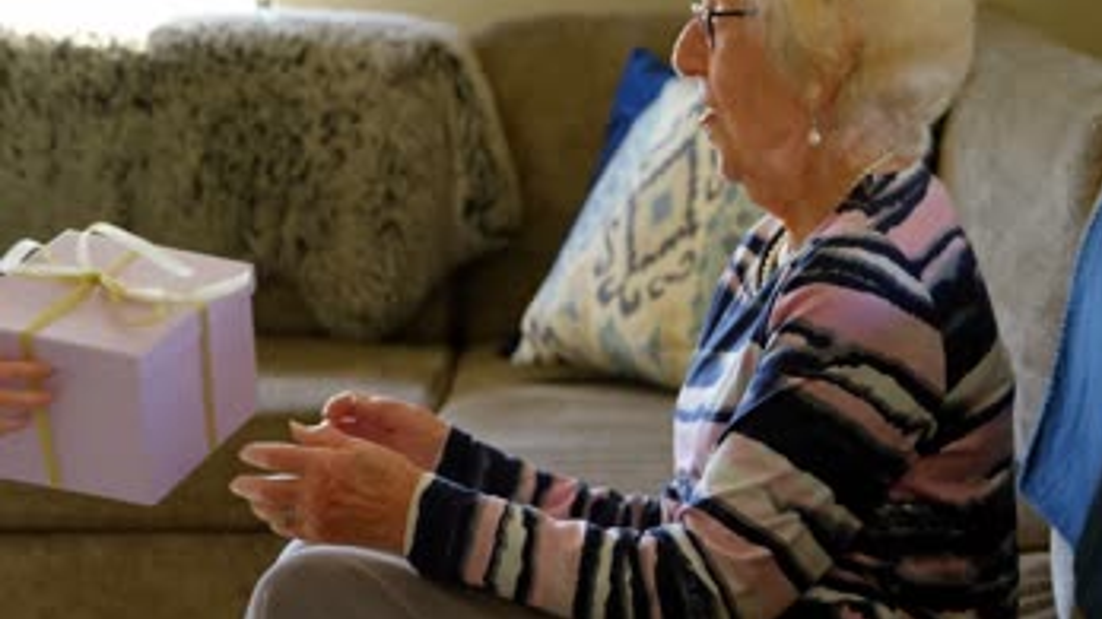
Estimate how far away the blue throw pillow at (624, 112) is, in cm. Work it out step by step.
Edge pixels: (672, 72), (593, 179)
Physical span ≈ 19.6 cm
Apparent span = √((672 − 593)² + (179 − 72)²) = 133 px
Focal length ≈ 2370 px
Distance from the camera = focal length × physical span / apparent span = 2370 × 19.6 / 133 = 349.3 cm
